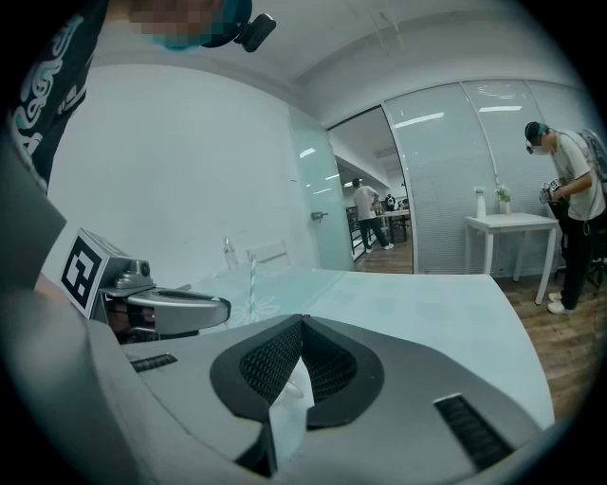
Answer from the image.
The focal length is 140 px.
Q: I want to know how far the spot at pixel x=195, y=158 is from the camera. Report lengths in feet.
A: That's 2.4 ft.
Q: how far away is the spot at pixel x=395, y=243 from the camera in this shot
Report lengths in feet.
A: About 10.6 ft.
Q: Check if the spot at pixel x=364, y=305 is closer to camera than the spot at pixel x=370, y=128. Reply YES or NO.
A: YES
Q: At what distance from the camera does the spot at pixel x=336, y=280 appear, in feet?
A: Close to 1.5 ft.
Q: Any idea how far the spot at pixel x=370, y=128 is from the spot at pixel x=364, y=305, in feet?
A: Close to 8.9 ft.
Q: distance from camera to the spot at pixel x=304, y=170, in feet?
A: The camera is 4.7 ft from the spot at pixel x=304, y=170.
